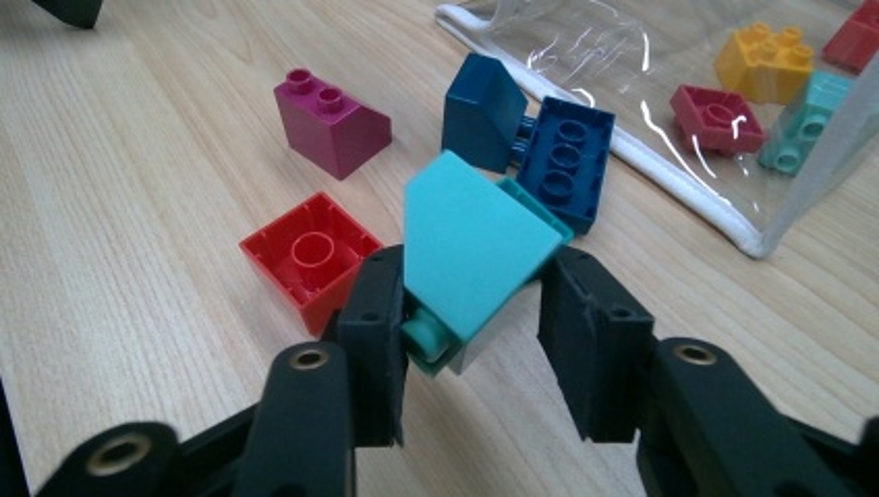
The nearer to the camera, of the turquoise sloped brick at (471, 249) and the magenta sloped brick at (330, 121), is the turquoise sloped brick.
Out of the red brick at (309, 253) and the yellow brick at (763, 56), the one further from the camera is the yellow brick.
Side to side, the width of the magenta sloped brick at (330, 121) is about 0.044 m.
